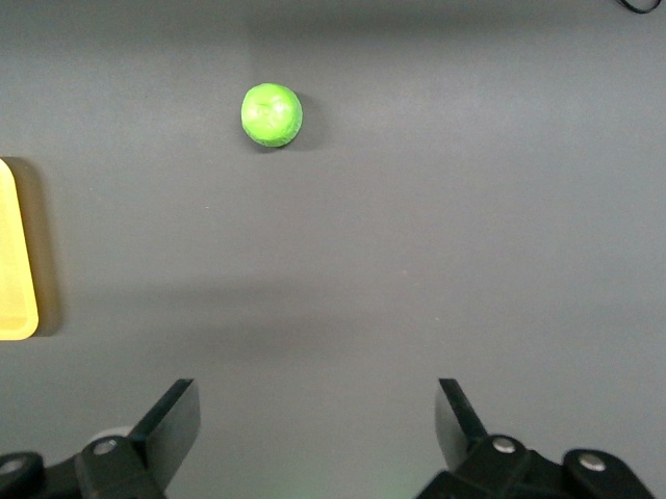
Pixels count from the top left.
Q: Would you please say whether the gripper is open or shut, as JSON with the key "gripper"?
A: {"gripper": "open"}
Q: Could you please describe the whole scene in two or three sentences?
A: A bright green, roughly round object rests on a plain grey surface, with part of a yellow object at the left edge. Two black gripper fingers reach in from the bottom corners, and a bit of something thin and dark shows at the top right.
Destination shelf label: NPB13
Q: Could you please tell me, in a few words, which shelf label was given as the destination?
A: Shelf label NPB13
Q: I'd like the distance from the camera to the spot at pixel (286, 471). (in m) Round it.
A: Around 0.64 metres.
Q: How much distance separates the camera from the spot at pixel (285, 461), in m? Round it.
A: Around 0.64 metres.
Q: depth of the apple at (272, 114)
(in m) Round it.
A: Around 0.46 metres.
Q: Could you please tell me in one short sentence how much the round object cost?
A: I'm afraid the photo can't show what it cost.
